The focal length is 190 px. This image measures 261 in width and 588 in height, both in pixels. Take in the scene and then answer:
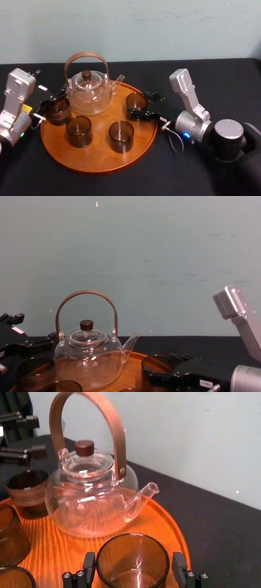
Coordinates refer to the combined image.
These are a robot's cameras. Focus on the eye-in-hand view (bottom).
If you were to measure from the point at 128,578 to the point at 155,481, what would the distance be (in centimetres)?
26.4

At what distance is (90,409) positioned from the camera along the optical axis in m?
0.575

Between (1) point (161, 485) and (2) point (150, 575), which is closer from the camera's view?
(2) point (150, 575)

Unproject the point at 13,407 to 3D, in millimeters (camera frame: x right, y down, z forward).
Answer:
(-506, -356, 835)

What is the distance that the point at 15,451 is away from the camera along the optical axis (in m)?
0.263

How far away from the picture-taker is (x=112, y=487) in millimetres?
254

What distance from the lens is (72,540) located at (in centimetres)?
27.5

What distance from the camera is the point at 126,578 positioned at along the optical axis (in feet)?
0.646

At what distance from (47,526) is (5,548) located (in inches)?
3.28

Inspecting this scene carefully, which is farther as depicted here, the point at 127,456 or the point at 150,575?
the point at 127,456

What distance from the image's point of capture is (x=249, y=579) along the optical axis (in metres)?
0.219

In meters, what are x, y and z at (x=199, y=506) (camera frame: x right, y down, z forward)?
(0.125, 0.030, 0.344)

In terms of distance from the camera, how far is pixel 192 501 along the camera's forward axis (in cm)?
35.6

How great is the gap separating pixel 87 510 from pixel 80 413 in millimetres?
473

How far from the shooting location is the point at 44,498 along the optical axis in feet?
0.997

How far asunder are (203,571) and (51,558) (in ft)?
0.642

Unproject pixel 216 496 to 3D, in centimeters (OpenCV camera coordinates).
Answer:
(16.6, 1.2, 37.0)

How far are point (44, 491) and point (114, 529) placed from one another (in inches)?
5.12

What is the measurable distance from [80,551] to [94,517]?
5.1 centimetres

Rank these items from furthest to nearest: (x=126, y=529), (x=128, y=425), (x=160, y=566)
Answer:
(x=128, y=425) > (x=126, y=529) > (x=160, y=566)

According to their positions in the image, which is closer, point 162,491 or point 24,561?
point 24,561

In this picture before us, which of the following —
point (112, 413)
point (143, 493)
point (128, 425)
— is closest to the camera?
point (112, 413)

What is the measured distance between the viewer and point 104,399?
0.219 metres
